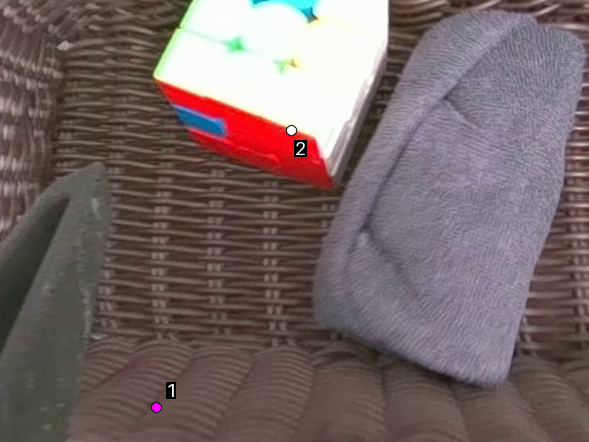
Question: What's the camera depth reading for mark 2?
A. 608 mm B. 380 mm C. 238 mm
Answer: C. 238 mm

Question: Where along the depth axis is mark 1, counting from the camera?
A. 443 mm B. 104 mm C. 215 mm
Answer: C. 215 mm

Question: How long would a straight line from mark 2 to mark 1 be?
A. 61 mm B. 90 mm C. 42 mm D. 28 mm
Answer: B. 90 mm

